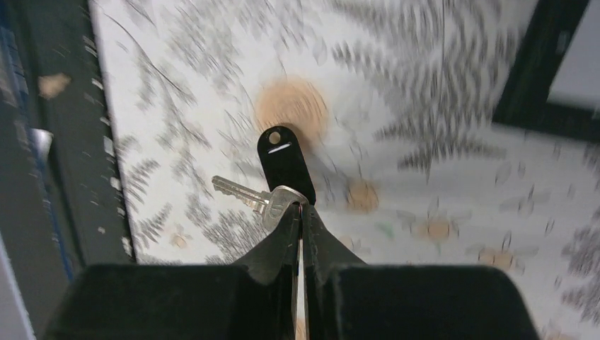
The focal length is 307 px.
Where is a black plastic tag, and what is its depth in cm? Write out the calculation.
Location: (285, 164)
Opposite edges: (264, 175), (304, 162)
Apparent size = sqrt((304 - 264)^2 + (175 - 162)^2) = 42 px
Real size ≈ 2.2 cm
Distance from the camera = focal length * real size / apparent size = 307 * 2.2 / 42 = 16.1 cm
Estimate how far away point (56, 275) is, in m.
0.244
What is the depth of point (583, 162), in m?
0.137
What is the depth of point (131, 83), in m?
0.176
